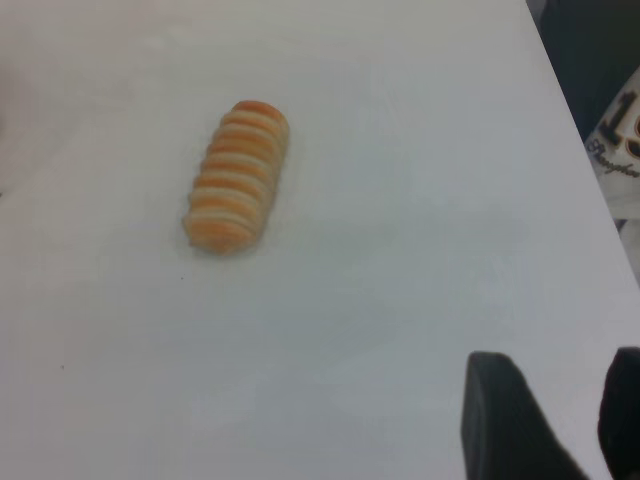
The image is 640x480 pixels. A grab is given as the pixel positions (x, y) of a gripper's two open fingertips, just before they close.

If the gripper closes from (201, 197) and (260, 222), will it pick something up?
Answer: No

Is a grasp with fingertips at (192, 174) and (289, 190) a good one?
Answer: Yes

